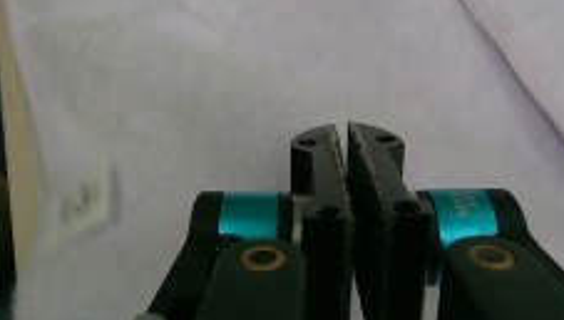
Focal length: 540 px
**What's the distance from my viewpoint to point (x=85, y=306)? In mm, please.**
It's roughly 155mm from the lens.

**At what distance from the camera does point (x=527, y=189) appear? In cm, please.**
16.0cm, roughly.

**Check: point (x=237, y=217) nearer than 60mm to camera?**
no

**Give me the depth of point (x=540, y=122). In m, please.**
It's about 0.168m away.

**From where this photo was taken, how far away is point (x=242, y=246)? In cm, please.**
7.5cm or so.

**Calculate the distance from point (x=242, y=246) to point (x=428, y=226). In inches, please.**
Close to 1.1in.

